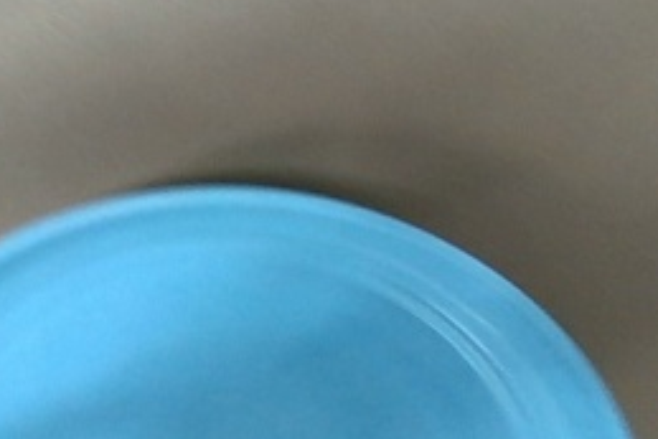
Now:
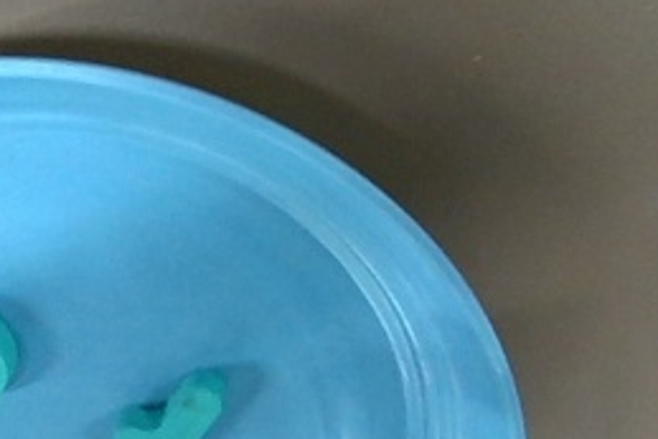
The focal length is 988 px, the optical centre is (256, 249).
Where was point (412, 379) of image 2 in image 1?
[526, 431]
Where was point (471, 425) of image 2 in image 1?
out of view
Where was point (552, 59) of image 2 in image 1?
[594, 136]
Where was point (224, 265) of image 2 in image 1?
[346, 351]
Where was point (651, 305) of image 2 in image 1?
out of view
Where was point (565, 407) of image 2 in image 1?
out of view
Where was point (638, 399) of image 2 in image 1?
out of view
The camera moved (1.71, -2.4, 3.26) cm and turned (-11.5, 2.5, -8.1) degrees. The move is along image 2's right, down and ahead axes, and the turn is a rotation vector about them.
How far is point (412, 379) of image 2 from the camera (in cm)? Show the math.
In image 1: (526, 431)
Lens distortion: small
Without the rotation = (526, 431) rotated by (11.5, -2.5, 8.1) degrees = (462, 262)
Parallax in y = 262 - 379 = -117 px
Pixels from centre = 262 - 249 = 13 px
Depth = (focal length × move down - pixels from centre × move ahead) / parallax = (988 × (-2.4) - 13 × 3.26) / (-117) = (-2371.2 - 42.38) / (-117) = -2413.58 / (-117) = 20.6 cm
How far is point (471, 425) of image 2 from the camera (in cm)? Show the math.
In image 1: out of view, so can't triangulate
Estimated depth ≈ 20.7 cm
